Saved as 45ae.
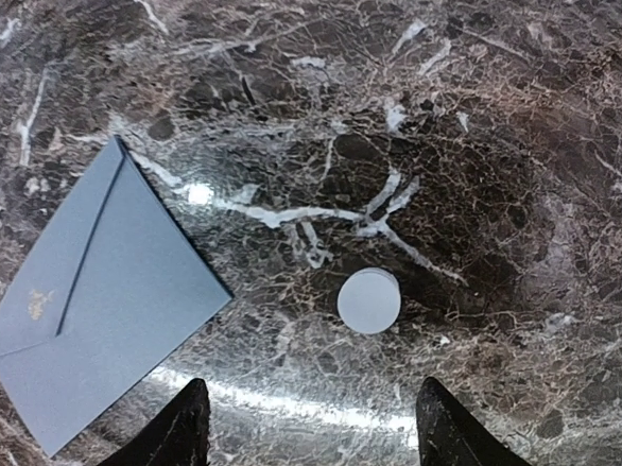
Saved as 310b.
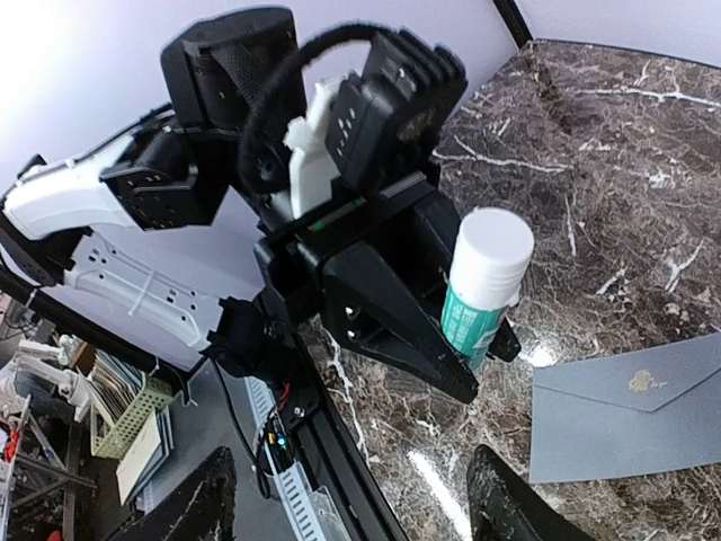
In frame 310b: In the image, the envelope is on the right.
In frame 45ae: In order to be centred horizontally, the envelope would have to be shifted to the right.
